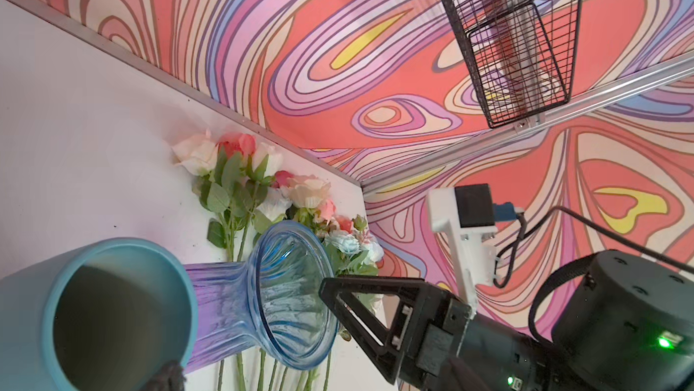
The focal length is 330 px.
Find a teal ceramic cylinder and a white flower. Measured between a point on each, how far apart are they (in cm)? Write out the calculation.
Teal ceramic cylinder: pixel (38, 353), depth ≈ 12.4 cm
White flower: pixel (197, 150), depth ≈ 43.9 cm
Gap in the image plane ≈ 11.5 cm
Depth gap = 43.9 − 12.4 = 31.5 cm
Straight-line distance = √(gap in the image plane² + depth gap²) = √(11.5² + 31.5²) = 33.5 cm
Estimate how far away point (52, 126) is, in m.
0.351
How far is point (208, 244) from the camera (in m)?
0.466
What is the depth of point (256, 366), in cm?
46.9
